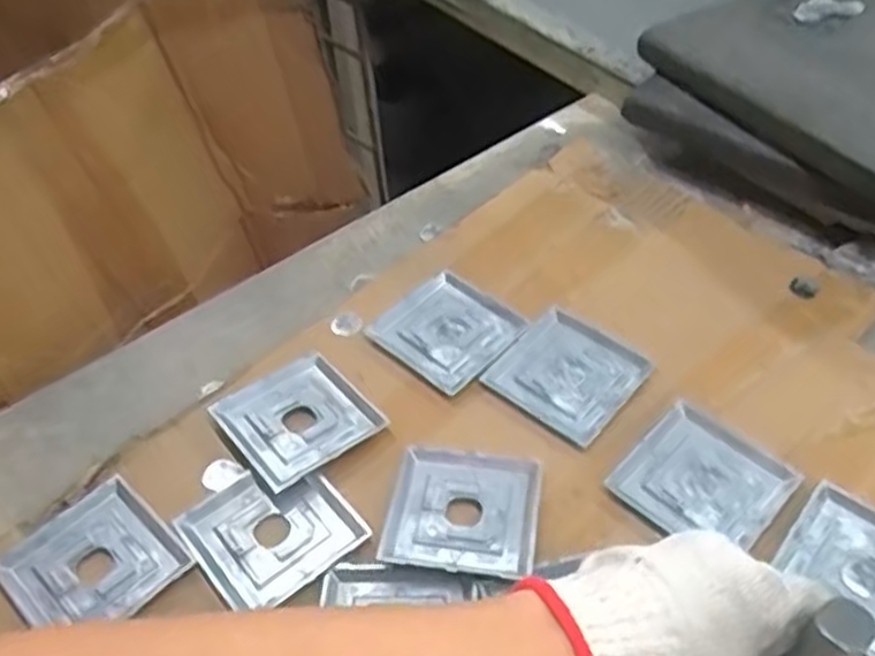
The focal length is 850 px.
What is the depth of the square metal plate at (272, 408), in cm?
58.9
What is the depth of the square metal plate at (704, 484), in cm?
54.5
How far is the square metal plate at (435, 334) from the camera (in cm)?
64.2
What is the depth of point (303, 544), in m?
0.531
